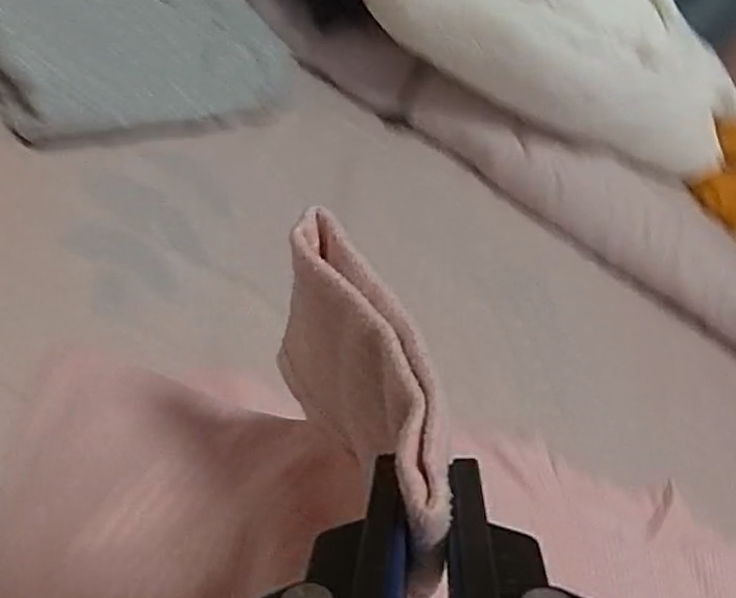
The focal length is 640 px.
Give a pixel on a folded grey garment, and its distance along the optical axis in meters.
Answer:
(119, 41), 0.388 meters

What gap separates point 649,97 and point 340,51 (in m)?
0.29

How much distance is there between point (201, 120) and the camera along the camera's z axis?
16.38 inches

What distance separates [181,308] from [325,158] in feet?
0.67

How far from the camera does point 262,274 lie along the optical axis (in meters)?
0.37

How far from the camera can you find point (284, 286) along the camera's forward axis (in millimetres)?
374

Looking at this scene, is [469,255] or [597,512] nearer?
[597,512]

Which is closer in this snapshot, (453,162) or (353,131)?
(353,131)

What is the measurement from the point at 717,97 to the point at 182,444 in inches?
25.99

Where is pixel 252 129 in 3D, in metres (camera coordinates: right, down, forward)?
(-0.087, -0.125, 0.458)

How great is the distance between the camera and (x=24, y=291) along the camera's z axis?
281mm

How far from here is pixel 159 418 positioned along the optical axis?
278 mm

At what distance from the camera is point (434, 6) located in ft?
1.51

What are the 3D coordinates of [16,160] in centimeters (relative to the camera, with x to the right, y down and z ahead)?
(-20.4, -8.0, 32.5)

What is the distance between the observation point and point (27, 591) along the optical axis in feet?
0.65

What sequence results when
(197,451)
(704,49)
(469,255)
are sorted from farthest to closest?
(704,49) → (469,255) → (197,451)

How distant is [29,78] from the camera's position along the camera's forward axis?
32.0 cm

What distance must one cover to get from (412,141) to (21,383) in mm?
415
